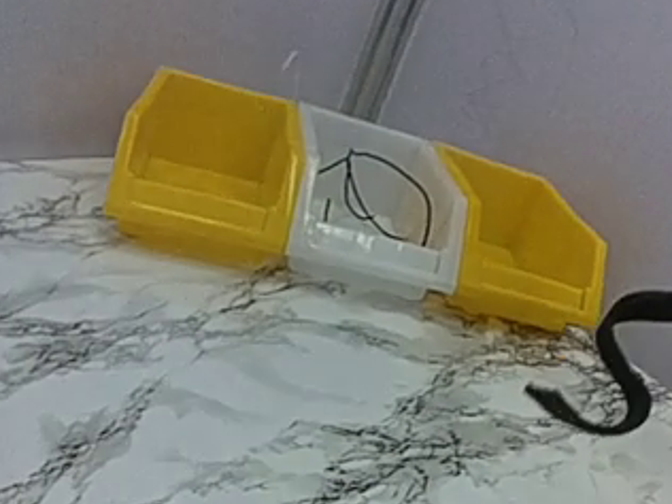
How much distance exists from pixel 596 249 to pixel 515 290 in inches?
3.30

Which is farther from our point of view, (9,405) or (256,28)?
(256,28)

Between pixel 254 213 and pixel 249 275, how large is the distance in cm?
4.3

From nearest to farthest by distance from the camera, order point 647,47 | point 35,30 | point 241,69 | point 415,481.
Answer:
point 415,481 < point 35,30 < point 647,47 < point 241,69

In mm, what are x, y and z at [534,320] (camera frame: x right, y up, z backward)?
(150, -51, -526)

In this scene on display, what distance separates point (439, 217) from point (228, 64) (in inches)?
10.54

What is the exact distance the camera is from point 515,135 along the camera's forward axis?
0.671 m

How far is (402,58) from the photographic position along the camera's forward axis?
764 mm

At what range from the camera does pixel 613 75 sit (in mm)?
592

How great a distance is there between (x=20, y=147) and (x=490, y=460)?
17.19 inches

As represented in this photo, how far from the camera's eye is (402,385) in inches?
16.33

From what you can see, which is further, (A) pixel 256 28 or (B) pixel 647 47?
(A) pixel 256 28

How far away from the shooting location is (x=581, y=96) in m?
0.618

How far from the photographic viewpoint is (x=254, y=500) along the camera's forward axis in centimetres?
29.9

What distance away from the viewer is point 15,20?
0.498 metres

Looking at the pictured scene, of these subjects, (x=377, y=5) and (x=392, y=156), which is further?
(x=377, y=5)

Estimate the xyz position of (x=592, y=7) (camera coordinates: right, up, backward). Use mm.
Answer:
(225, 227, -600)

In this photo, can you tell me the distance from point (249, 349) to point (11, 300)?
0.453 ft

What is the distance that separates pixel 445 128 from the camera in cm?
73.2

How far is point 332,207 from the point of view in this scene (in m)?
0.627

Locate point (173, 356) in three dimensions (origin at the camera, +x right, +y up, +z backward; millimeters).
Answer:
(-87, -54, -374)

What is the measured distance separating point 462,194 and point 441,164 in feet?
0.214

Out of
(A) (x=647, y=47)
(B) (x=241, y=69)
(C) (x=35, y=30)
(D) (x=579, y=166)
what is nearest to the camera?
(C) (x=35, y=30)
